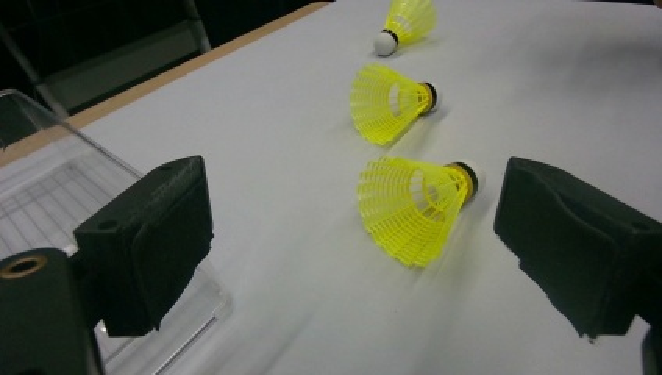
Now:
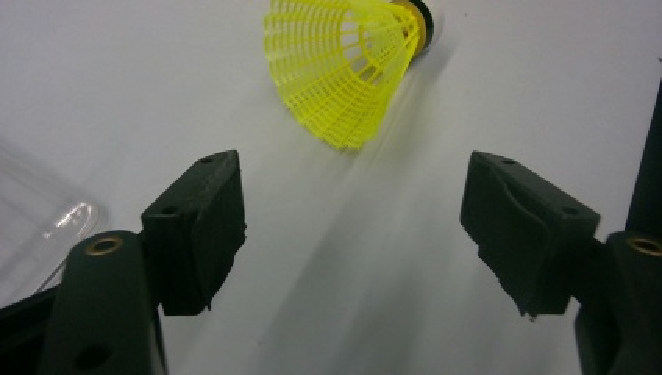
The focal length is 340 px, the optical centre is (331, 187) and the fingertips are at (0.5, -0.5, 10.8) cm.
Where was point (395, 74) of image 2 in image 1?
[450, 213]
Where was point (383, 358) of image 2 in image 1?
out of view
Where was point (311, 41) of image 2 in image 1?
[389, 188]
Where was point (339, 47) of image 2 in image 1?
[408, 193]
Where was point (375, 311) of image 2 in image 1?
out of view
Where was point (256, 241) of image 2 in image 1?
[340, 331]
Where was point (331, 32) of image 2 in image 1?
[403, 182]
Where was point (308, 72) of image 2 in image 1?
[385, 208]
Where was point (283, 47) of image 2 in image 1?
[369, 191]
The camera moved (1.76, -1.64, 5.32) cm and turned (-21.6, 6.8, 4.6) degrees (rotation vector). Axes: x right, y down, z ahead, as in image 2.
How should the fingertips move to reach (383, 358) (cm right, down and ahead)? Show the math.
Same point in image 1: out of view, so can't triangulate
Estimated depth ≈ 11.4 cm
Right of the camera = (x - centre x) * depth / focal length = (383 - 331) * 11.4 / 340 = 1.7 cm
Down from the camera = (y - centre y) * depth / focal length = (358 - 187) * 11.4 / 340 = 5.7 cm
From the fingertips = (right, down, depth) - fingertips = (1.7, 5.7, 11.4) - (0.5, -0.5, 10.8) = (1.2, 6.2, 0.6) cm
If I closed now, would that point be between the fingertips? no
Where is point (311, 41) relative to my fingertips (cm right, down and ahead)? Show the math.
Same point in image 1: (389, 188)
Lens distortion: small
Corrected for the turn = (389, 188) rotated by (21.6, -6.8, -4.6) degrees = (345, 51)
Disparity in x = 345 - 311 = 34 px
Pixels from centre = 345 - 331 = 14 px
Depth = (focal length * move right - pixels from centre * move ahead) / disparity = (340 * 1.76 - 14 * 5.32) / 34 = (598.4 - 74.48) / 34 = 523.92 / 34 = 15.4 cm
Right of the camera = (x - centre x) * depth / focal length = (311 - 331) * 15.4 / 340 = -0.9 cm
Down from the camera = (y - centre y) * depth / focal length = (41 - 187) * 15.4 / 340 = -6.6 cm
From the fingertips = (right, down, depth) - fingertips = (-0.9, -6.6, 15.4) - (0.5, -0.5, 10.8) = (-1.4, -6.1, 4.6) cm
If I closed now, would that point be between the fingertips? no
